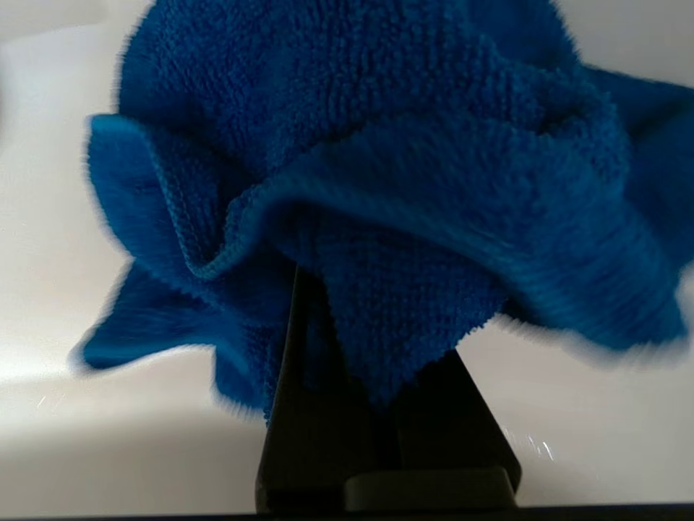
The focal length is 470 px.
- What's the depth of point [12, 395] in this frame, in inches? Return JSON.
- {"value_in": 7.9}
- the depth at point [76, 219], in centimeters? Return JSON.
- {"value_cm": 17.5}
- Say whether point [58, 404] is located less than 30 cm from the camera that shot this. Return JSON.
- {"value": true}
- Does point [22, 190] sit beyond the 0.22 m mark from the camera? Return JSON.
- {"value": false}
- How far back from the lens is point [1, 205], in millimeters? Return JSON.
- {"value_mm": 171}
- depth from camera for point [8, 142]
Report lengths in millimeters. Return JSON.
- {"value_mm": 163}
